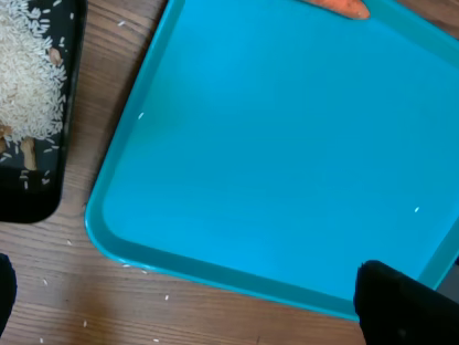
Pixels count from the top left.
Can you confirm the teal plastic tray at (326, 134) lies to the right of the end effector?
Yes
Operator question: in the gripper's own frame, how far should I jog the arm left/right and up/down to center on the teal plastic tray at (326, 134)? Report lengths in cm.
right 13; down 7
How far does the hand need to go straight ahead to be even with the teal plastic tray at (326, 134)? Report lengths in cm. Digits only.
24
